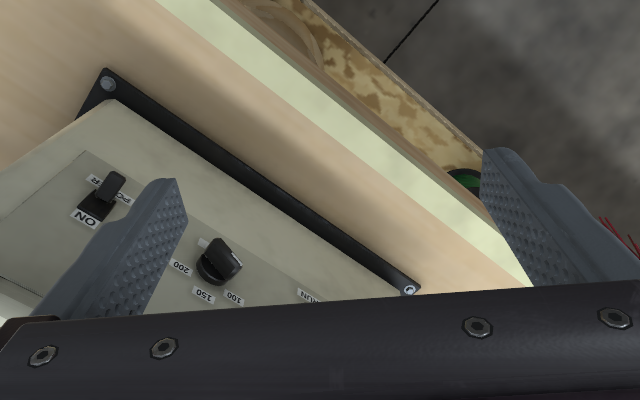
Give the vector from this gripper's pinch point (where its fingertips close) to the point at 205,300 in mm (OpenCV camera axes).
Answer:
(-99, 89, 204)

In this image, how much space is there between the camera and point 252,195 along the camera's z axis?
0.55m

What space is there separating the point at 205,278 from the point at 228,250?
3.1cm

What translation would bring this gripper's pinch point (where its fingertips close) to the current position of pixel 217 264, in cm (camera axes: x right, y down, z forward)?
(-9.3, 6.1, 22.1)

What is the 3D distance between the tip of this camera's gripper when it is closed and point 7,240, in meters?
0.25

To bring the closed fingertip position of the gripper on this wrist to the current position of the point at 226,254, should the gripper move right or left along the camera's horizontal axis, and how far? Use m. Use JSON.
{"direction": "left", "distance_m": 0.084}

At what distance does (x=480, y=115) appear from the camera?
4.678ft

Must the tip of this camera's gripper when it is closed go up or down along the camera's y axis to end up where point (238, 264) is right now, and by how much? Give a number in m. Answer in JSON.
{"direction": "down", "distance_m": 0.060}

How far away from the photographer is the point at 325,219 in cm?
58.7

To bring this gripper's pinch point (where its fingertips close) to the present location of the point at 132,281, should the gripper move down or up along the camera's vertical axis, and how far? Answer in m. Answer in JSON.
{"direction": "down", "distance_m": 0.028}

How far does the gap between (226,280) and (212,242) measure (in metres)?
0.04

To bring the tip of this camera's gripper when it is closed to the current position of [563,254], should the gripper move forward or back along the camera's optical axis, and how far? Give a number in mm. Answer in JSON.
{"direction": "back", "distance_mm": 61}

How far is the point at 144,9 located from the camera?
18.25 inches

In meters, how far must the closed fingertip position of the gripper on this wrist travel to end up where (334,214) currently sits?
0.42

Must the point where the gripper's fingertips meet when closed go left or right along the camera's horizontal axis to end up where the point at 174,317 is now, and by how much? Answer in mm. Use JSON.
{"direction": "left", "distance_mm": 29}

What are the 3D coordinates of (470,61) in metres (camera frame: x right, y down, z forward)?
(0.460, -0.423, 1.342)

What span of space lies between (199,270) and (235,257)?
0.03 m

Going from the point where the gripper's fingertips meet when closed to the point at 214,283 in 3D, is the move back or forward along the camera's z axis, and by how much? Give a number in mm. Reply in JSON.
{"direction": "forward", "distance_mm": 217}

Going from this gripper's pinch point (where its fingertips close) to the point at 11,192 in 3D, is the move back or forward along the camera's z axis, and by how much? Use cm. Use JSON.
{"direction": "forward", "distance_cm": 15.6}

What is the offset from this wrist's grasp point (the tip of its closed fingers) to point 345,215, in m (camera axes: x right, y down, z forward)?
(0.031, 0.026, 0.423)
